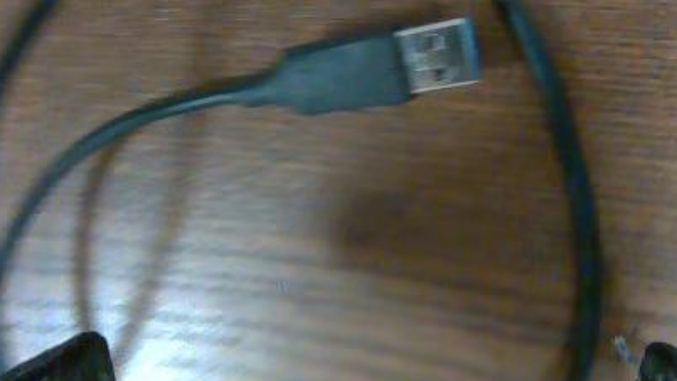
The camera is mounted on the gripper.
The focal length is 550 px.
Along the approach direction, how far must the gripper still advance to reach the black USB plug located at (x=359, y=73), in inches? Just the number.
1.3

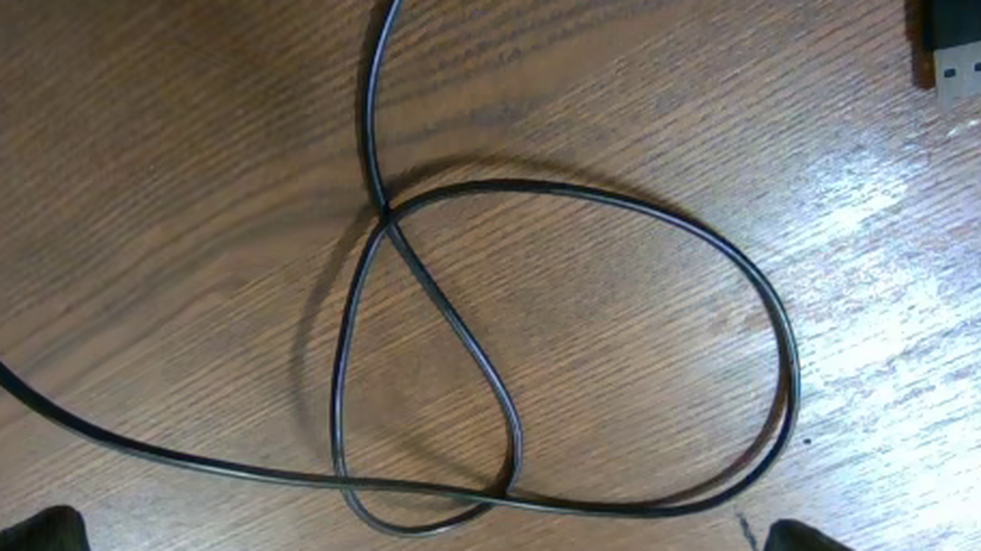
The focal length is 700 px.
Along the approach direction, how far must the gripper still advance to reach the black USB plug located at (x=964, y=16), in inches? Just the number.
4.4

